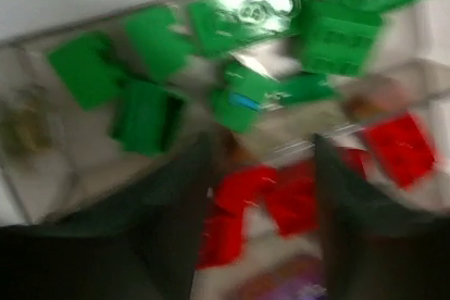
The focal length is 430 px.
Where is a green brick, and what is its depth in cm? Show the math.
Location: (95, 76)
Endpoints: (73, 40), (110, 100)
Size in pixels = √((110 − 73)² + (100 − 40)²) = 70 px
Physical size ≈ 3.1 cm
Depth = focal length × physical size ÷ size in pixels = 430 × 3.1 ÷ 70 = 19.0 cm
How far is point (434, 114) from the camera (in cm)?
28.2
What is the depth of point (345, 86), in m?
0.257
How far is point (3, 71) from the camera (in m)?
0.179
